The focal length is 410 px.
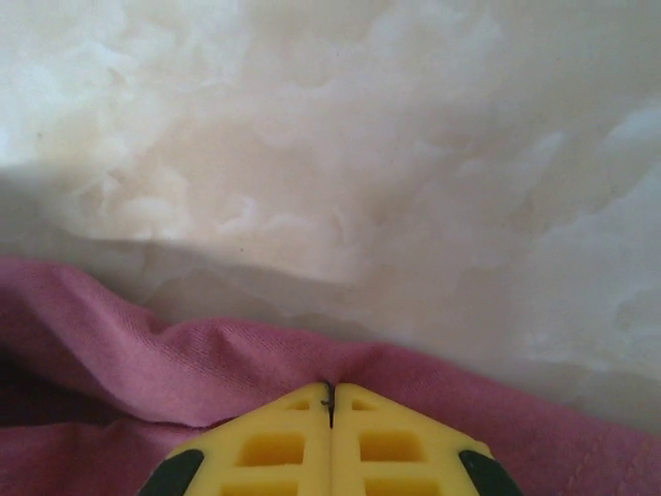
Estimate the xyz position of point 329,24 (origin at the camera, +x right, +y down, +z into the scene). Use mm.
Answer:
(0, -50, 89)

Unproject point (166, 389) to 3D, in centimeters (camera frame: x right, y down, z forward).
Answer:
(-3.9, 3.2, 9.6)

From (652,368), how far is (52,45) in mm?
164

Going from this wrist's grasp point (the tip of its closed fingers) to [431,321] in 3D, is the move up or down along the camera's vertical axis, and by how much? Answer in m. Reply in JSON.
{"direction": "up", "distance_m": 0.019}

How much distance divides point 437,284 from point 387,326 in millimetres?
15

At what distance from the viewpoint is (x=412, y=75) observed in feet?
0.283

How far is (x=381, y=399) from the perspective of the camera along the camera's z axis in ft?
0.267

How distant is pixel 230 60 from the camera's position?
0.096 meters

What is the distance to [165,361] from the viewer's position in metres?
0.093

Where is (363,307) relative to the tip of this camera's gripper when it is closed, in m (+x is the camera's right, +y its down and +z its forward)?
(0.007, -0.022, 0.004)

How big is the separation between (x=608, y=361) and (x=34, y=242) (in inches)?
6.07

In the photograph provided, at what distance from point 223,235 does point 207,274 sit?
1.2 centimetres

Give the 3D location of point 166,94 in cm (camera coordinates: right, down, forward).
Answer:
(-4.1, -4.0, 10.1)

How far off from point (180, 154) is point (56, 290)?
0.149 ft

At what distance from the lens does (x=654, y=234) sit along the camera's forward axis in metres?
0.080

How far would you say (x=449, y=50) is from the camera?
8.4 centimetres

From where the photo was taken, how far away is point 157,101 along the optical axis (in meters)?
0.102

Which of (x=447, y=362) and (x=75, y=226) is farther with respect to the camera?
(x=75, y=226)

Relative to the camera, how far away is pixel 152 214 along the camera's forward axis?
0.108 metres

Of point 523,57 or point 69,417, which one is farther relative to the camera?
point 69,417

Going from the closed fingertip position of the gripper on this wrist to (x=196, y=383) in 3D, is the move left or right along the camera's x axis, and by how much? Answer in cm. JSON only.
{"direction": "left", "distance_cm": 3.1}

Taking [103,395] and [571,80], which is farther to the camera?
[103,395]

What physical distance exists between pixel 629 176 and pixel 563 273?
23 mm

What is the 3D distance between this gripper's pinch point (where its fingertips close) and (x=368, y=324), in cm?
2.0

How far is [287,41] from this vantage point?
0.301 ft
